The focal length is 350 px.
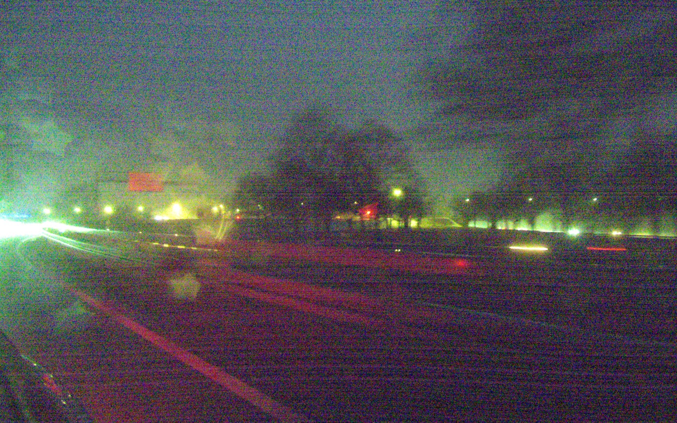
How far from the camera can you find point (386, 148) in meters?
39.3

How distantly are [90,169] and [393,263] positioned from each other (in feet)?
143

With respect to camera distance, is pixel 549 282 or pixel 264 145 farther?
pixel 264 145

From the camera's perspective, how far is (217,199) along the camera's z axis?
4857 cm

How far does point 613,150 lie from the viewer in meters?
6.40

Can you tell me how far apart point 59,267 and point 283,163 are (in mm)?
25047

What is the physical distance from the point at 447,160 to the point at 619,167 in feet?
103

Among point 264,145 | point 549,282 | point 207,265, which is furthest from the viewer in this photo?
point 264,145

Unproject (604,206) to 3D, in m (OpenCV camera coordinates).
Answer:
(33.73, -0.52, 43.65)

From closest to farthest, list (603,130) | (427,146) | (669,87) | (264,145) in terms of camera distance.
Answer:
1. (669,87)
2. (603,130)
3. (427,146)
4. (264,145)

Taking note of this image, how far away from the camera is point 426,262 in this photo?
13.7 meters

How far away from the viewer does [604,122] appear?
715 cm

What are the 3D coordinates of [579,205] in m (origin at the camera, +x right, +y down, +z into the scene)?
(4.94, -0.09, 7.05)

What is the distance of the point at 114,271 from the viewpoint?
9991 millimetres

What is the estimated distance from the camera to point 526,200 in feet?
177

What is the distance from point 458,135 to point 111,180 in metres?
46.8

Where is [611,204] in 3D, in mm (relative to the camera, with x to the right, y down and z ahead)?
(33217, -676, 42058)

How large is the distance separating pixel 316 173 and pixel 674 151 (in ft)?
100

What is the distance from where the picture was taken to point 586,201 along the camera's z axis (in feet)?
22.8

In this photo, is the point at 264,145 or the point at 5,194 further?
the point at 5,194

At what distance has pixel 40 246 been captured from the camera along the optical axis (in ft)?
63.1

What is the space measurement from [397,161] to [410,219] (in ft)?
80.5

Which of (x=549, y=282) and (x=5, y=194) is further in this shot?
(x=5, y=194)
